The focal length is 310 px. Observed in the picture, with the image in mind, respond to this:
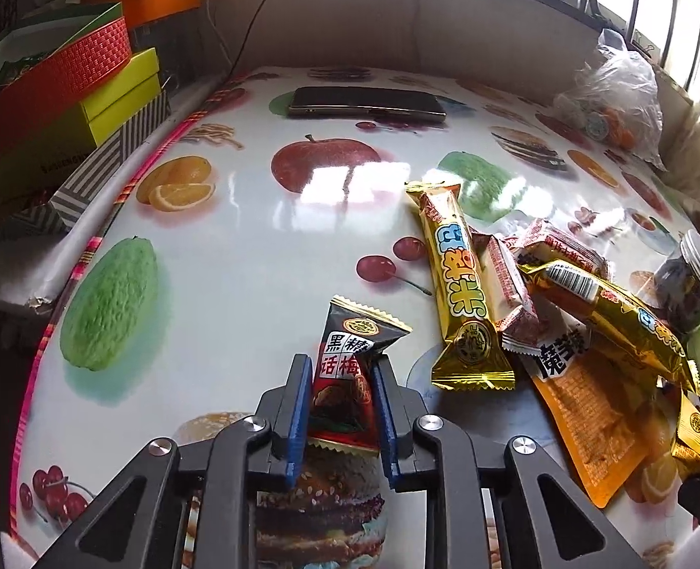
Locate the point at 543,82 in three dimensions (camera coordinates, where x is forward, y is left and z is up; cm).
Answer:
(39.7, -36.1, 36.9)

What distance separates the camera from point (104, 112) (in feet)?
0.631

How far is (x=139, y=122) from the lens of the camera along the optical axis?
25.1 cm

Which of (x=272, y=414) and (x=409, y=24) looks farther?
(x=409, y=24)

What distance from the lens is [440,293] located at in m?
0.140

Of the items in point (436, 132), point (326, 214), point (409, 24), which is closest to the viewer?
point (326, 214)

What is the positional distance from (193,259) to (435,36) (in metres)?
0.502

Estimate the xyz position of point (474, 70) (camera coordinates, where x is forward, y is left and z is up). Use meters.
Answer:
(0.409, -0.219, 0.367)

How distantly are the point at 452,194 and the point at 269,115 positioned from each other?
21.1 cm

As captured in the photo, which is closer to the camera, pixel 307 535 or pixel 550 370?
pixel 307 535

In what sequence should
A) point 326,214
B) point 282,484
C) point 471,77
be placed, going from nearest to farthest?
point 282,484
point 326,214
point 471,77

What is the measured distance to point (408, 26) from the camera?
0.364 metres

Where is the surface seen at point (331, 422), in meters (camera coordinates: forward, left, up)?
(0.102, 0.006, -0.049)

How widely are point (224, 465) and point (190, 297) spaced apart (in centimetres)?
10.7

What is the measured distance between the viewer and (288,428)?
7.6cm

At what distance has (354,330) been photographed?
4.70 inches

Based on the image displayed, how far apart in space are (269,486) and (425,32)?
571 mm

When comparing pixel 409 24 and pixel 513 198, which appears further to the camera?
pixel 409 24

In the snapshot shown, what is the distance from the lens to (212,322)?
139 mm

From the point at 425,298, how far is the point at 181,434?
13.2 centimetres

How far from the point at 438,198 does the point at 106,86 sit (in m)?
0.313

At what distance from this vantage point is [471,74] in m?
0.416

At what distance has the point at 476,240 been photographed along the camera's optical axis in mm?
152
